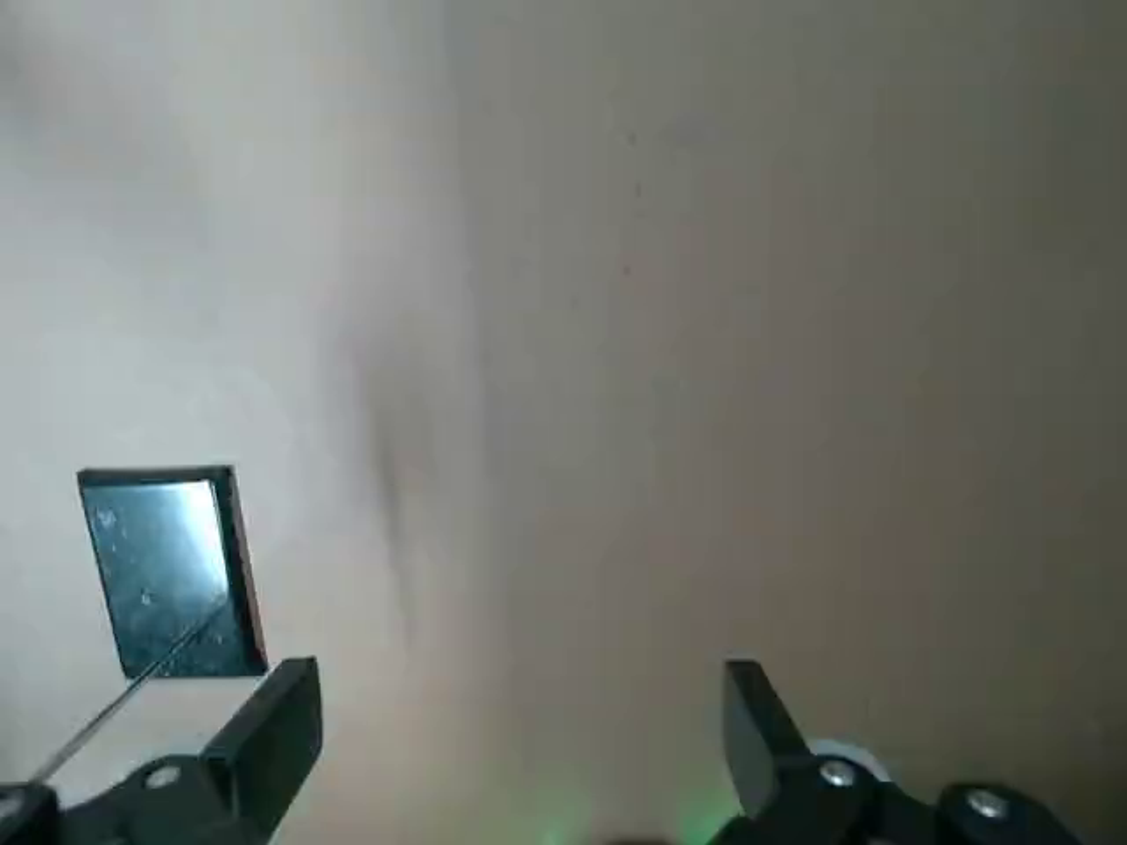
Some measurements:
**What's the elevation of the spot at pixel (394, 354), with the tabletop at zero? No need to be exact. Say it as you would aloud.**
Zero inches.

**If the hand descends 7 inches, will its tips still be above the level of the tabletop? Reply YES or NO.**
YES.

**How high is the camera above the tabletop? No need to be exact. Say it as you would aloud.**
Twenty-two inches.

